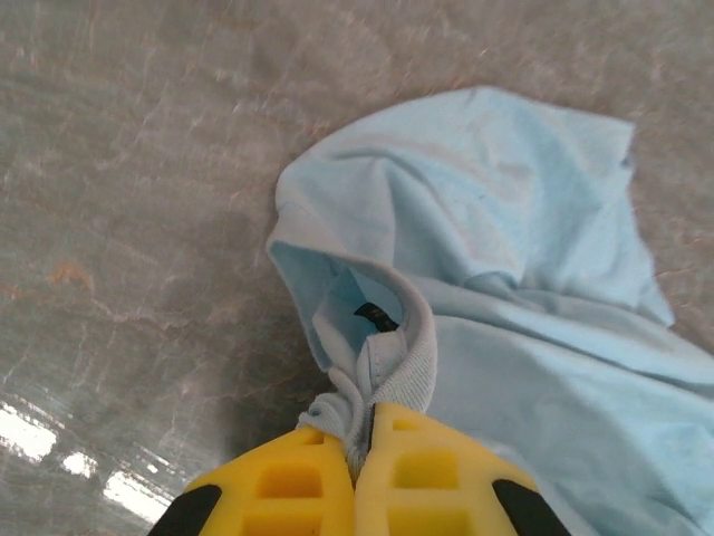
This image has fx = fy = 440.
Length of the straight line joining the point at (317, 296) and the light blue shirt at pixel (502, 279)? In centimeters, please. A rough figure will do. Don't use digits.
twelve centimetres

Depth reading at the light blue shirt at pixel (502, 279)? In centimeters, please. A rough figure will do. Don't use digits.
twenty-six centimetres

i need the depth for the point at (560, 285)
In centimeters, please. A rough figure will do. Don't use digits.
twenty-eight centimetres

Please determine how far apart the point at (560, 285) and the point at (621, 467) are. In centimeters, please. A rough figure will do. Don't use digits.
eleven centimetres

